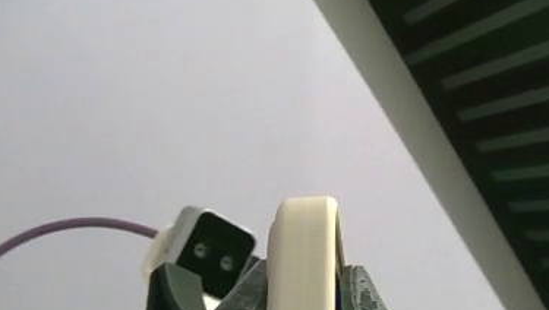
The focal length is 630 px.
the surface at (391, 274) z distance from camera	0.876 m
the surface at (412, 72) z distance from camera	2.979 m
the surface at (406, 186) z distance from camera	0.907 m
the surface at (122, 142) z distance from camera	0.787 m
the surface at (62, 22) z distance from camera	0.788 m
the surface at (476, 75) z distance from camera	2.764 m
